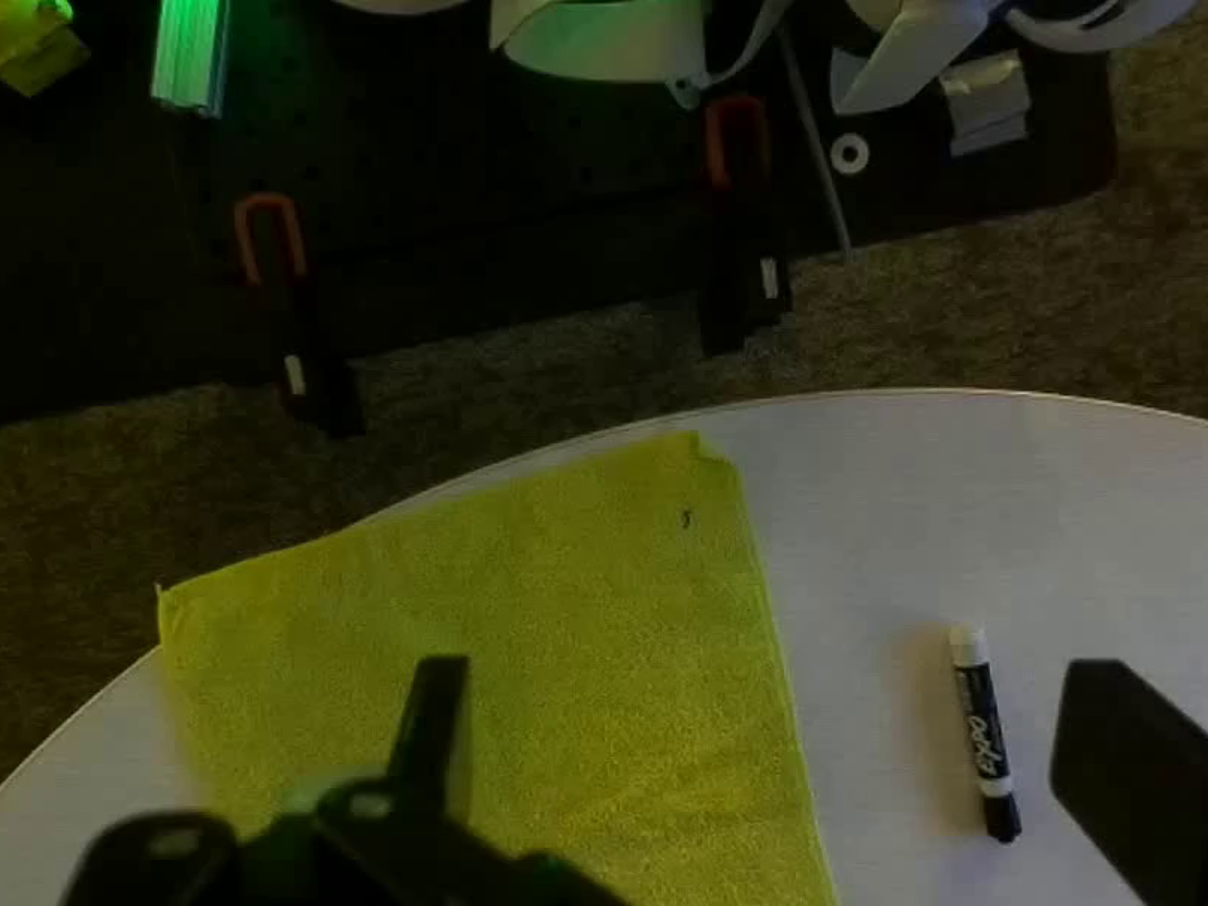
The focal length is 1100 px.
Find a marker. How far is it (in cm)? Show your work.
Position in the image: (965, 636)
Opposite edges: (964, 627), (1005, 842)
Size in pixels = √((1005 − 964)² + (842 − 627)²) = 219 px
Physical size ≈ 12.0 cm
Depth = focal length × physical size ÷ size in pixels = 1100 × 12.0 ÷ 219 = 60.3 cm
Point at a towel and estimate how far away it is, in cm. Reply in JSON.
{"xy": [580, 576], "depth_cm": 58.0}
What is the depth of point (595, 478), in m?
0.574
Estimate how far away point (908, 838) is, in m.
0.604
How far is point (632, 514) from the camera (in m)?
0.577
